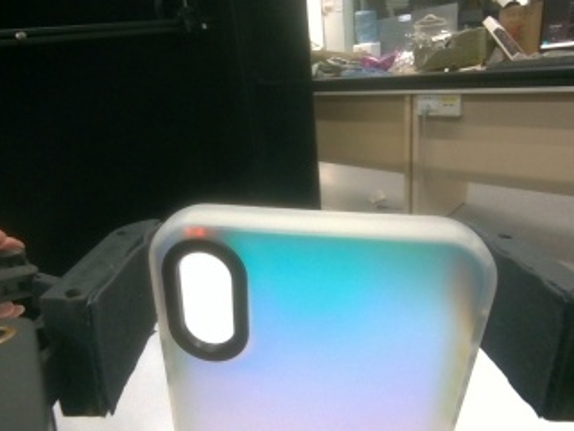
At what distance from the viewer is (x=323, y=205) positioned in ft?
7.894

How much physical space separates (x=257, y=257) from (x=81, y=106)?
124.9 cm

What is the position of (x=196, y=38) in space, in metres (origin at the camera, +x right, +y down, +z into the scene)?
(-0.324, -0.630, 1.372)

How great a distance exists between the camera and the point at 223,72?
1.466 m

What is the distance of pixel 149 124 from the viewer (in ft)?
4.229

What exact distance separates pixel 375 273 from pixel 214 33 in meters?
1.530

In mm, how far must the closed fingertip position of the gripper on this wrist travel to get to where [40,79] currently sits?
1211

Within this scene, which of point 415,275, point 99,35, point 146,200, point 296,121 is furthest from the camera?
point 296,121

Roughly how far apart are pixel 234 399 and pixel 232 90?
1491 millimetres

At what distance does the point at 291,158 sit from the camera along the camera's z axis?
1526 millimetres

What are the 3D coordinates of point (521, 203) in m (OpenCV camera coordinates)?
(1.258, -0.063, 2.142)

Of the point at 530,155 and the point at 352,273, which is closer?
the point at 352,273

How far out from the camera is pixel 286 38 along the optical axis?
4.444 ft

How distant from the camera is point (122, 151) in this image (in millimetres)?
1222

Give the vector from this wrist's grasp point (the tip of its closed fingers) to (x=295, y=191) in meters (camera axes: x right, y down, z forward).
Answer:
(0.027, -0.106, 1.460)

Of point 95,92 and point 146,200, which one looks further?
point 146,200

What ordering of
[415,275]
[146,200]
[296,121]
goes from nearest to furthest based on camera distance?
[415,275]
[146,200]
[296,121]

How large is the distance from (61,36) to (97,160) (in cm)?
35.1

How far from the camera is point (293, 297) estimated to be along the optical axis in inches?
3.10

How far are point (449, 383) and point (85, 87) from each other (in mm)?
1291

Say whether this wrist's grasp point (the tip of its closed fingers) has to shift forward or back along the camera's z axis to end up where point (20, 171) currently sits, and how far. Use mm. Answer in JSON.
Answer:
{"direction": "forward", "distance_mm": 892}

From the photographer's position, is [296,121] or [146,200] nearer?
[146,200]

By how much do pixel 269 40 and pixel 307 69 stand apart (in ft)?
0.584

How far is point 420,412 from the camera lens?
8.7 cm

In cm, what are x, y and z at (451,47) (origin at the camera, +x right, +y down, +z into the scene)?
(65.4, -67.0, 157.9)

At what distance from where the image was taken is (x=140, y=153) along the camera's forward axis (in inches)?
50.10

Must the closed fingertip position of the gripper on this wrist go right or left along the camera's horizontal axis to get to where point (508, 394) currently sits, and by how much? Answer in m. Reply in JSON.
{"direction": "right", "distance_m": 0.162}
